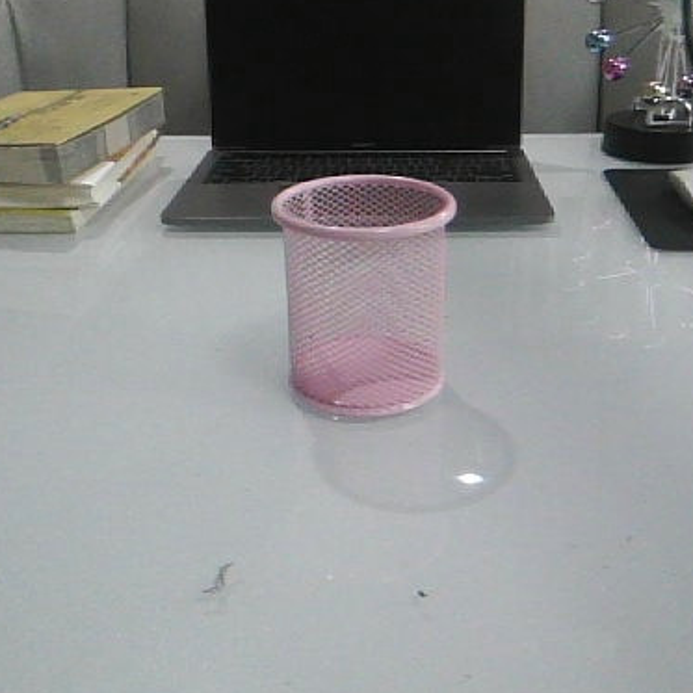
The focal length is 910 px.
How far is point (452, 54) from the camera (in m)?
0.87
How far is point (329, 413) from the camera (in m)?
0.45
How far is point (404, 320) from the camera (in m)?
0.43
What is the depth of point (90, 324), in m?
0.55
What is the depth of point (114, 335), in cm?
53.5
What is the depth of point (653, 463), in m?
0.41
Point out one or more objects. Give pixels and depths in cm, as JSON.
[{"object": "grey laptop", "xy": [376, 47], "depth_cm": 86.5}, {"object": "middle white book", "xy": [82, 192], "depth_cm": 69.7}, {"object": "pink mesh pen holder", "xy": [366, 249], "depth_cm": 41.5}]
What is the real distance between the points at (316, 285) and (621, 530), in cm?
17.3
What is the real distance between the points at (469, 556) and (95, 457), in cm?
18.1
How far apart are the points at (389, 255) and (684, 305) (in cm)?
23.7
